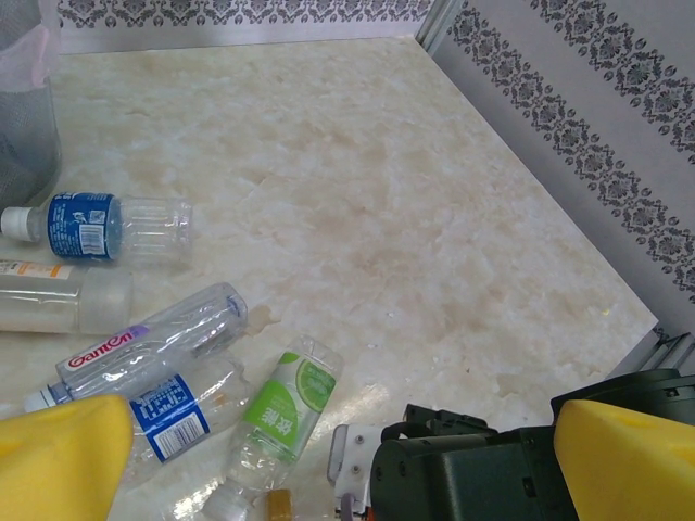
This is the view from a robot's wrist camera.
A sideways reach starts at the green-labelled bottle @ (x=285, y=407) and ends at the blue-labelled bottle @ (x=98, y=226). Which image direction is that, right or left? left
With x set to the blue-labelled bottle @ (x=98, y=226)'s center column, would img[:, x:] contain the green-labelled bottle @ (x=285, y=407)'s center? yes
If this photo were rotated 180 degrees, which would then sit nearer the bottom edge, the blue-labelled bottle @ (x=98, y=226) or the green-labelled bottle @ (x=285, y=407)? the blue-labelled bottle
To blur out the part of the bin @ (x=24, y=119) for privacy, which half of the image can stay sharp, right or left? right
